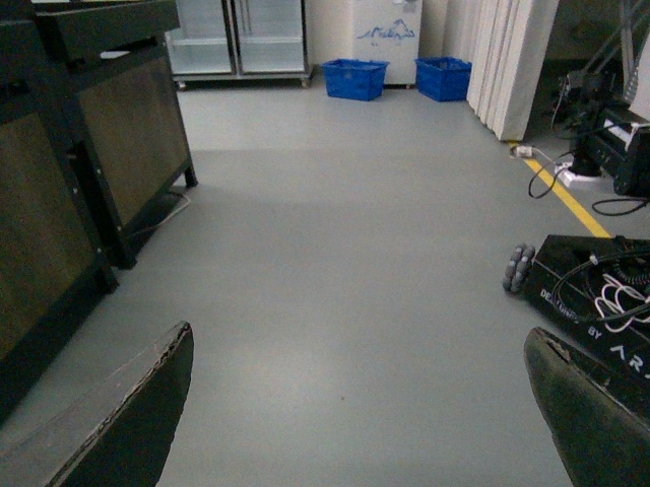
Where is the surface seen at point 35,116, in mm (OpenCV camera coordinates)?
(-668, -305, 922)

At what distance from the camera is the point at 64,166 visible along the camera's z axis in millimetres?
1013

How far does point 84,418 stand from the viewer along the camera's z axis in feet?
0.220

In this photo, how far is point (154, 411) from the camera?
8.0cm

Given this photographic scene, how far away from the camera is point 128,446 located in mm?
72

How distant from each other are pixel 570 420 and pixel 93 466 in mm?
89

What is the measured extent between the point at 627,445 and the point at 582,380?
0.040 ft

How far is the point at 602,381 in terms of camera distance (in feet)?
0.250

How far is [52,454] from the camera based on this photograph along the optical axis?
60 mm

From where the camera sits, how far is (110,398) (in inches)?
2.80

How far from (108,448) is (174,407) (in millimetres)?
21

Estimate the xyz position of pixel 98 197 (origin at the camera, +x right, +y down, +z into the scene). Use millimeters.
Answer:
(-642, -144, 1133)

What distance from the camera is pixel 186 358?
0.307 ft

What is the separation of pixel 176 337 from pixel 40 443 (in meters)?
0.031

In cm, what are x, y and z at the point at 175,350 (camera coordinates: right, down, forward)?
(-3.2, 2.2, 8.7)

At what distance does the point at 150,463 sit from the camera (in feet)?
0.264
